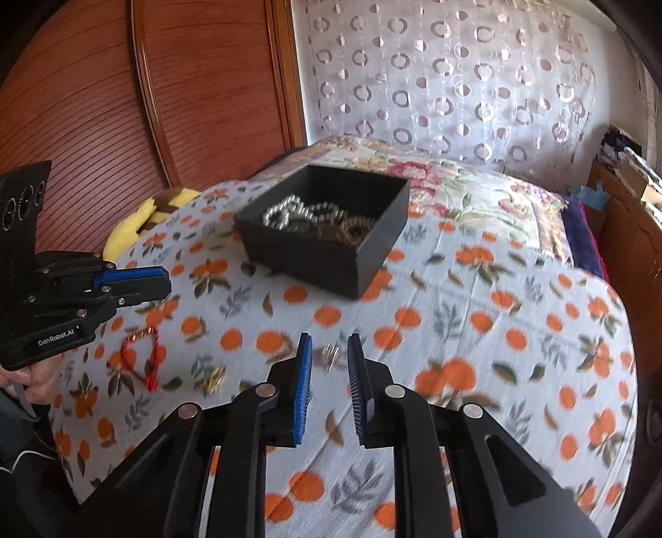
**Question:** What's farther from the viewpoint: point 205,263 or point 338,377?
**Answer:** point 205,263

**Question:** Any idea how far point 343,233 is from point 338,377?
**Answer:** 12.1 cm

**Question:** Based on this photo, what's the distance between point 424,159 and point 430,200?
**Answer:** 42.1 cm

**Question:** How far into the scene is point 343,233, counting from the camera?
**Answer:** 22.1 cm

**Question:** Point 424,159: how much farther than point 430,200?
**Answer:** 26.7 cm

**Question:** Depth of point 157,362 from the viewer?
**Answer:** 17.7 cm

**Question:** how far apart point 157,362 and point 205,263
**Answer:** 12.6 cm

